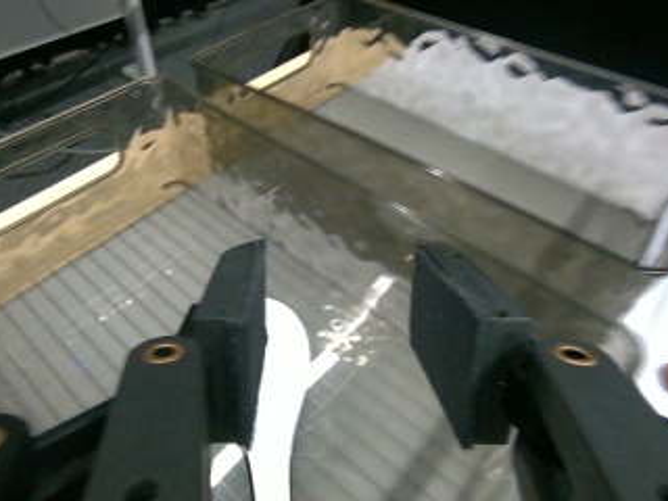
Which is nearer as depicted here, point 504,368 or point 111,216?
point 504,368

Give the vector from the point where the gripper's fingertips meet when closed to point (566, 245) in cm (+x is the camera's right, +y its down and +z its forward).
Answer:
(8.7, -0.8, 6.8)

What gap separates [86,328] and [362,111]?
0.260m

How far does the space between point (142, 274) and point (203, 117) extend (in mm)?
94

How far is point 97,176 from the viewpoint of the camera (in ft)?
0.815

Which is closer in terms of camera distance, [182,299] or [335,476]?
[335,476]

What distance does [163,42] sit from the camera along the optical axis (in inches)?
73.63

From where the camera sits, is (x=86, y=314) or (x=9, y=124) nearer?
(x=86, y=314)

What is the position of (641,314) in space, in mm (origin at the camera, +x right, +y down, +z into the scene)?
(165, 34, 255)

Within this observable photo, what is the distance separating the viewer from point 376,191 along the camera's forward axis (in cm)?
19.3

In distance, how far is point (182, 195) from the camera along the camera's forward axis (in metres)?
0.290

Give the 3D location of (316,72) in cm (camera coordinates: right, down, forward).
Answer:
(-1.5, -14.5, 36.5)

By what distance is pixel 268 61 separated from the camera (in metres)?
0.319

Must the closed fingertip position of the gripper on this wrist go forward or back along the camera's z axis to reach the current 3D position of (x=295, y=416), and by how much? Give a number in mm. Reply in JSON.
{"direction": "forward", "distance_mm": 70}

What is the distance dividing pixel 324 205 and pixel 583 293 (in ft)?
0.378

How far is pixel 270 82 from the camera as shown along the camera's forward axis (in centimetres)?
33.2

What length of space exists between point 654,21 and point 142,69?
62.43 inches

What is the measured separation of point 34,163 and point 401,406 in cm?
21.4

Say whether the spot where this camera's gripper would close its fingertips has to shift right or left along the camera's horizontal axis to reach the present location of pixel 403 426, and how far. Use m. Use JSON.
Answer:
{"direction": "right", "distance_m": 0.029}

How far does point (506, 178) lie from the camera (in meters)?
0.325

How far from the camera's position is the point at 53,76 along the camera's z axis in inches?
62.98

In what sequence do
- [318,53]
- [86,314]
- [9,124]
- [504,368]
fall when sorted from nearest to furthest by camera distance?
1. [504,368]
2. [86,314]
3. [318,53]
4. [9,124]

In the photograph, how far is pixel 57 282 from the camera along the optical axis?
238 mm

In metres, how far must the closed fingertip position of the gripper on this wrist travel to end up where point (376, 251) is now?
0.106

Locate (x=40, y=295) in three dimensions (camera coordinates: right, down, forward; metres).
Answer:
(-0.159, 0.024, 0.232)

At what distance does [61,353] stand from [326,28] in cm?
29.4

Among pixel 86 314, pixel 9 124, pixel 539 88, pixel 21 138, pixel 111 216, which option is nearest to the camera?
pixel 21 138
